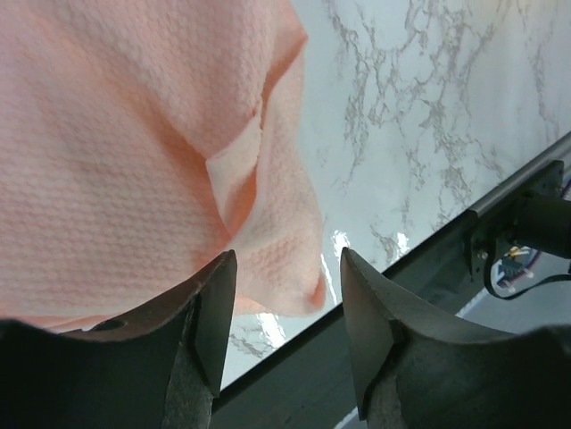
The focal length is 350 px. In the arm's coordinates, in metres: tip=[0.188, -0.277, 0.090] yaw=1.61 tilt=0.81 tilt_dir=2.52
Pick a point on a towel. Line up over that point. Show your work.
Towel: pixel (149, 112)
Spot straight below the gripper: (251, 238)
Gap right in the image ≈ -0.036 m
Gap up in the image ≈ 0.060 m
Image right, in the arm's axes = (cos(yaw), sin(yaw)) = (cos(1.61), sin(1.61)) = (-0.039, 0.999)
Image up, in the arm's axes = (-sin(yaw), cos(yaw)) = (-0.999, -0.039)
Move = gap right × image right + gap up × image up = -0.036 × (-0.039, 0.999) + 0.060 × (-0.999, -0.039) = (-0.059, -0.038) m
Target = tip + move = (0.188, -0.277) + (-0.059, -0.038) = (0.129, -0.315) m
Distance to move = √((-0.059)² + (-0.038)²) = 0.070 m
Lined up already (within 0.02 m)? 0.070 ≥ 0.02, so no
